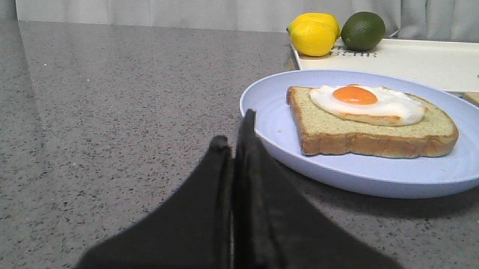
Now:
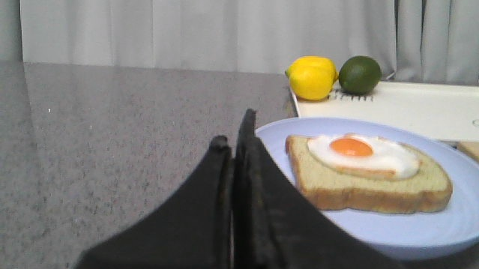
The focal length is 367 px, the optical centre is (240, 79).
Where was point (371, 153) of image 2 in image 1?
[375, 100]
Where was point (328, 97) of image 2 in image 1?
[330, 53]
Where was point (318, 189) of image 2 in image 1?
[320, 134]
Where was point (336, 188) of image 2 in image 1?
[338, 133]
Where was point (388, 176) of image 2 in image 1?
[393, 122]
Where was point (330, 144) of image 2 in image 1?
[333, 93]
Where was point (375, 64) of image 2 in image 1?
[379, 19]
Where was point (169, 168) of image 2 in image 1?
[169, 118]
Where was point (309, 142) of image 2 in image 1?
[311, 92]
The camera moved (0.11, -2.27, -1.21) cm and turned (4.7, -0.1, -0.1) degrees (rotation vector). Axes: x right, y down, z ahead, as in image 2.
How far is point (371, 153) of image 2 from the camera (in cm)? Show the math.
Match in image 1: (375, 100)
Lens distortion: small
Corrected for the turn = (375, 100) rotated by (-4.7, 0.1, 0.1) degrees = (377, 131)
Shift in y = 131 - 153 = -22 px
Pixels from centre = 131 - 79 = 52 px
Depth = (focal length · move down - pixels from centre · move ahead) / shift = (367 · (-2.27) - 52 · (-1.21)) / (-22) = (-833.09 - (-62.92)) / (-22) = -770.17 / (-22) = 35.0 cm
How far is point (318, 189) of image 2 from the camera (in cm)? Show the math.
Match in image 1: (320, 134)
Lens distortion: small
Corrected for the turn = (320, 134) rotated by (-4.7, 0.1, 0.1) degrees = (322, 165)
Shift in y = 165 - 189 = -24 px
Pixels from centre = 165 - 79 = 86 px
Depth = (focal length · move down - pixels from centre · move ahead) / shift = (367 · (-2.27) - 86 · (-1.21)) / (-24) = (-833.09 - (-104.06)) / (-24) = -729.03 / (-24) = 30.4 cm
